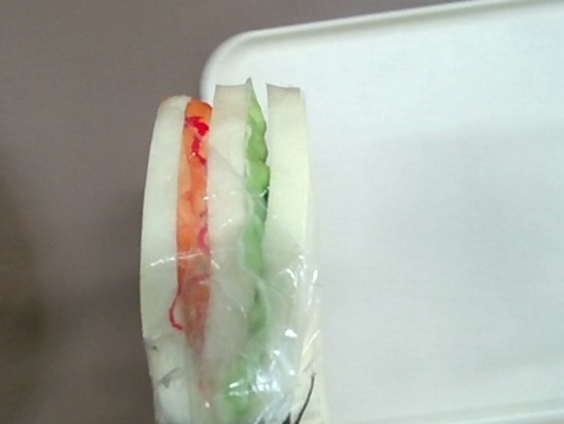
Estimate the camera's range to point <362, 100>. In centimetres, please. 31.9 centimeters
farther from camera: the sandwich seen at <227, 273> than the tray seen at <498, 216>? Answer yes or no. no
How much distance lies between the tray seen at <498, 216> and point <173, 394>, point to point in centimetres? 26.0 centimeters
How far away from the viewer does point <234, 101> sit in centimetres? 16.8 centimeters
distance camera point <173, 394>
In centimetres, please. 11.9 centimeters
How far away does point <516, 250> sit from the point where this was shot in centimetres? 32.6 centimeters
